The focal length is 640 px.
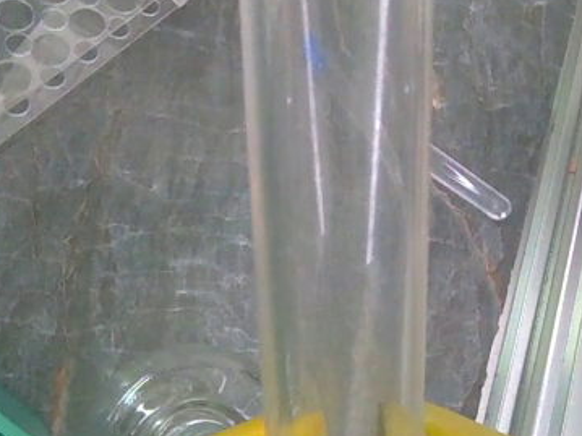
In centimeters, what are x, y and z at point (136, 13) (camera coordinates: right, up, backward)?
(-6.9, 9.2, -29.0)

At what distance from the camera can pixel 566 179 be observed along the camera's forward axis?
1.222 ft

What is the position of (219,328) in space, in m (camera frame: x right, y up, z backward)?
(-0.031, -0.049, -0.288)

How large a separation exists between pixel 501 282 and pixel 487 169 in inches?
2.54

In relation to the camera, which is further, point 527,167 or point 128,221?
point 527,167

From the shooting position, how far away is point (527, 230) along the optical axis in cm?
35.5

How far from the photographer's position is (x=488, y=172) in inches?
13.94

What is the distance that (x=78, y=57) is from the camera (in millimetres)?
284

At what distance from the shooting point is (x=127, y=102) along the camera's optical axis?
296 millimetres

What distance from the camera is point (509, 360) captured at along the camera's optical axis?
33.3cm

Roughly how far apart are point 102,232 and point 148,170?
0.034m

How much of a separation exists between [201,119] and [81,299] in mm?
98

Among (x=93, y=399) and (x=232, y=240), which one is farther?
(x=232, y=240)

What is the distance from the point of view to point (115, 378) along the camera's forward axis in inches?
10.66

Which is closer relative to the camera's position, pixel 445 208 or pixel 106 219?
pixel 106 219

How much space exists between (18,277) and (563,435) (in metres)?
0.280

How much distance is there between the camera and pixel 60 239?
275mm
